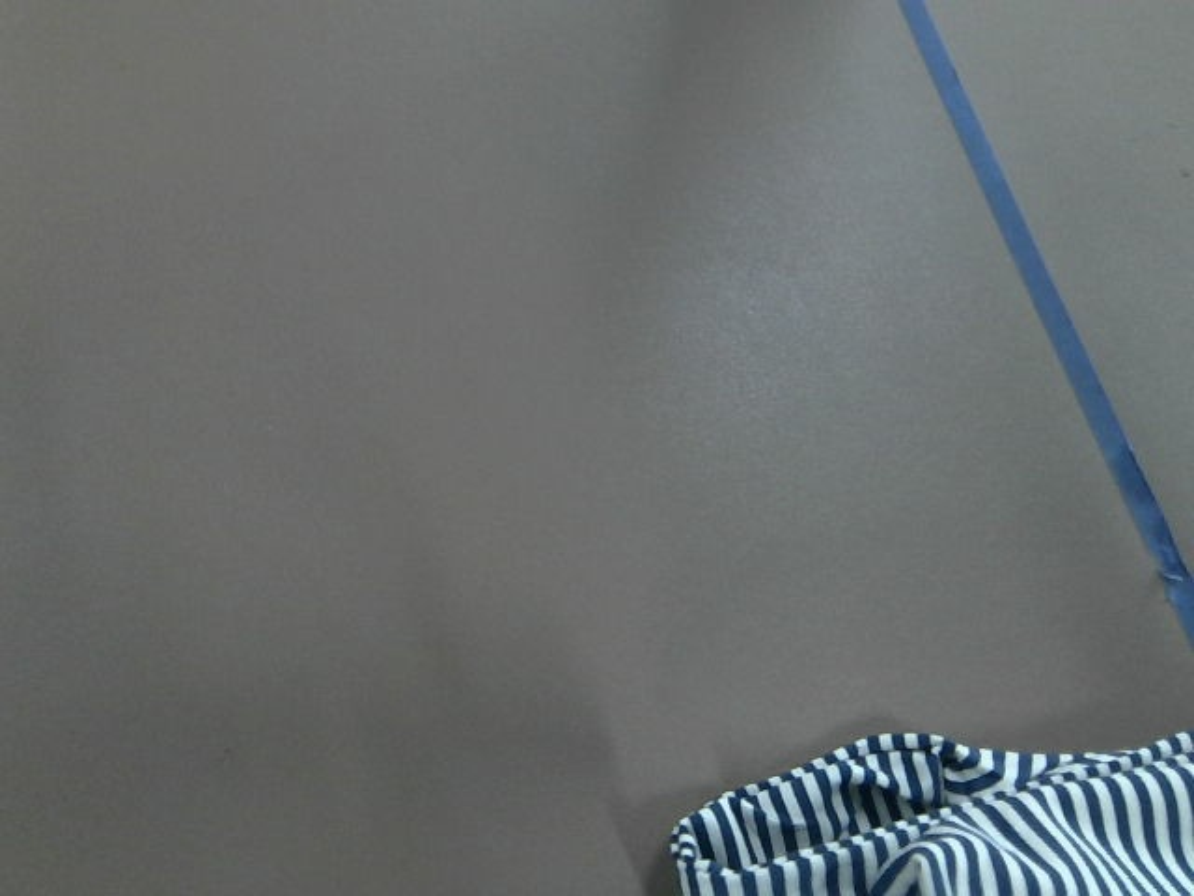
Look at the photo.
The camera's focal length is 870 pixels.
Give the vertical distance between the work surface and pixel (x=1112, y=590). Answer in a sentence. It's 0 cm up.
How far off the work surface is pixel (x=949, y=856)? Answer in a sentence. It's 3 cm up.
